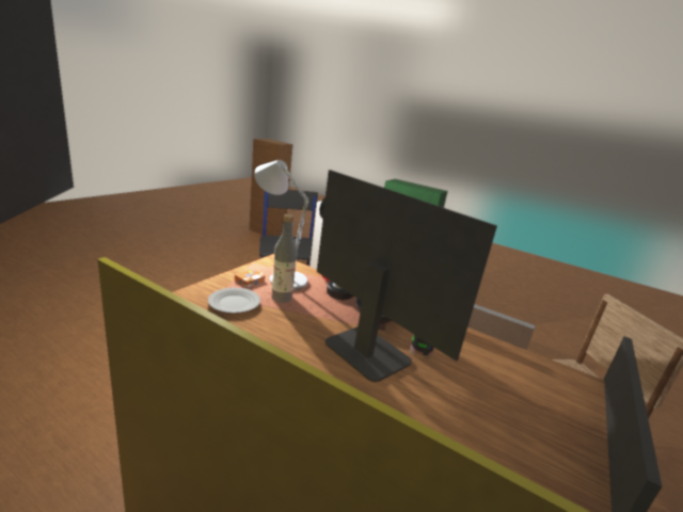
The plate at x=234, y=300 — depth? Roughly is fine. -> 1.30m.
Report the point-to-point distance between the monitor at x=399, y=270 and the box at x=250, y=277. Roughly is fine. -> 0.65m.
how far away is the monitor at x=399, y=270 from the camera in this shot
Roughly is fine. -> 0.99m.
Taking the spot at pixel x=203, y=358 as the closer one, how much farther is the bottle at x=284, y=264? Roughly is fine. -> 0.36m.
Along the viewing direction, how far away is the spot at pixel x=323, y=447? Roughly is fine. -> 0.78m.
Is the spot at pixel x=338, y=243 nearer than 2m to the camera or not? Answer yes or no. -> Yes.
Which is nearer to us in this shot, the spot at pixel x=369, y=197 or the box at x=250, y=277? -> The spot at pixel x=369, y=197.
